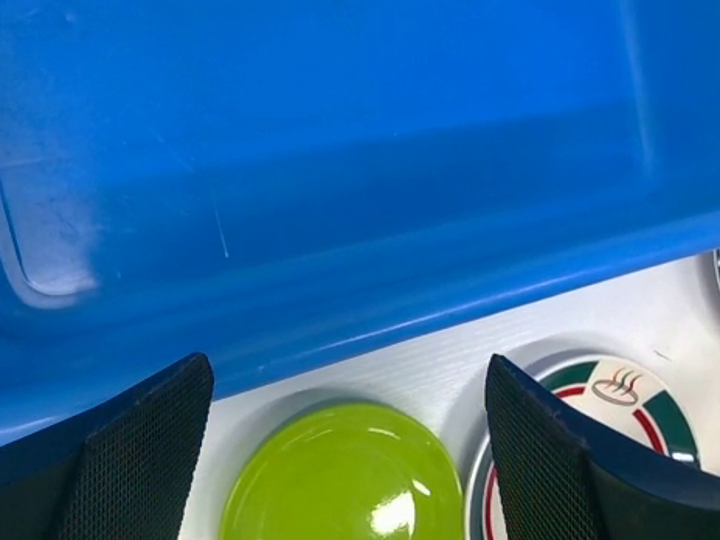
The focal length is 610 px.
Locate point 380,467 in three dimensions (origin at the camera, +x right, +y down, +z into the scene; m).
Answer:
(0.013, 0.118, 0.360)

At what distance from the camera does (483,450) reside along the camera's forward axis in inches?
15.30

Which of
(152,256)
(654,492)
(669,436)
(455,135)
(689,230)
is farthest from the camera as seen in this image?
(669,436)

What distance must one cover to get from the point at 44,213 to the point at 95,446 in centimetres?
25.9

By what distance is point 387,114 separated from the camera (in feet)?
1.246

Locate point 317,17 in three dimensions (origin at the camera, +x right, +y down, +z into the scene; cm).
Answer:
(-2.5, -14.9, 36.7)

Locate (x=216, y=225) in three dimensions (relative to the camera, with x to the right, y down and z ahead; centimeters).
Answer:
(-7.9, -2.4, 34.1)

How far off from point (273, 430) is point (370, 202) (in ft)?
0.481

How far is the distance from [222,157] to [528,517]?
284 mm

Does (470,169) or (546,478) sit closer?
(546,478)

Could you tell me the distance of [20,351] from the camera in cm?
28.2

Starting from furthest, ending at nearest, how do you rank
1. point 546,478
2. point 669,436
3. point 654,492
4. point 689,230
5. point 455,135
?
point 669,436 > point 455,135 > point 689,230 > point 546,478 > point 654,492

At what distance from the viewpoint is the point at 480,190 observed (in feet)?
1.317

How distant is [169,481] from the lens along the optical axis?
0.115 meters

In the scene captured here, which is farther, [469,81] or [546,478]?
[469,81]

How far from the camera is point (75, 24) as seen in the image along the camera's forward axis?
32.0cm

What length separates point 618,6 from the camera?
1.468 feet

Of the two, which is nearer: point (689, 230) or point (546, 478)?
point (546, 478)

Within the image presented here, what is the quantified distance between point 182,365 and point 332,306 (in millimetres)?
91

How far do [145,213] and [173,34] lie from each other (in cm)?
9.9

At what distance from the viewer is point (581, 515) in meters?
0.076

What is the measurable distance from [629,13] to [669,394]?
0.921 feet

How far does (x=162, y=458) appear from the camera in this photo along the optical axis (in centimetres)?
11.0
